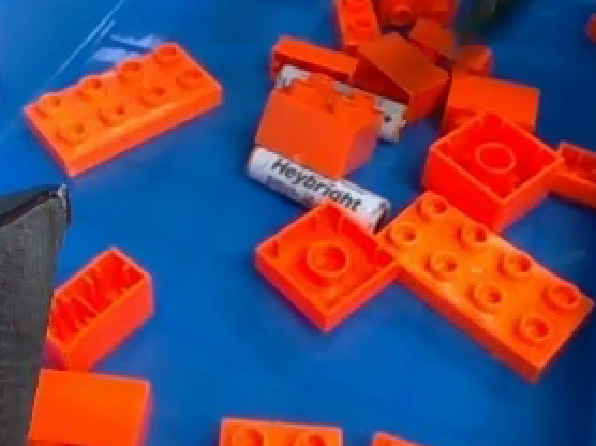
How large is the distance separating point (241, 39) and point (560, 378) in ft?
0.55

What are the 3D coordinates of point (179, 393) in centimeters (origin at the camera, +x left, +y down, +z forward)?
(3.1, 4.5, 22.5)

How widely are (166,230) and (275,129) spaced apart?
0.05 metres

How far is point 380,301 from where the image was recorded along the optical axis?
0.25 m

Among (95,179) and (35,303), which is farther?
(95,179)

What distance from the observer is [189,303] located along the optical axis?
9.59 inches

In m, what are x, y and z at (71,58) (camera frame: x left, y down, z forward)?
(0.082, -0.060, 0.302)

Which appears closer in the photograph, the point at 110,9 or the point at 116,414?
the point at 116,414

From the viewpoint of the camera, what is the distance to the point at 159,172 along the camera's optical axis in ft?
0.90

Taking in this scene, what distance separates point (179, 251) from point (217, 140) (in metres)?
0.05

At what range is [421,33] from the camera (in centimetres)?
30.6

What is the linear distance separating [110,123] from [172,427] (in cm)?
10.3

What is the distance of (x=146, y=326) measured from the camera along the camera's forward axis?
0.24 meters

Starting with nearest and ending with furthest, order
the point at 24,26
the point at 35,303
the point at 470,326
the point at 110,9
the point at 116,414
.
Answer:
the point at 35,303 < the point at 116,414 < the point at 470,326 < the point at 24,26 < the point at 110,9

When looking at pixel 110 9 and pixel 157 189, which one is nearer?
pixel 157 189

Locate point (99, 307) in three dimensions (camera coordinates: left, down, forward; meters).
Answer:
(0.052, 0.022, 0.224)

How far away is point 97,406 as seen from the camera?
0.21 m

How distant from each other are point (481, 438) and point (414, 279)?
0.155 feet

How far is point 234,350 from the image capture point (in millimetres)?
235

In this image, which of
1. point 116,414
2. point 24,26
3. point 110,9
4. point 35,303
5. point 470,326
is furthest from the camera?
point 110,9

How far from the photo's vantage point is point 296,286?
0.24 meters

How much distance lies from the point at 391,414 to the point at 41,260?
0.15 metres

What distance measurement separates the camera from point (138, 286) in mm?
225
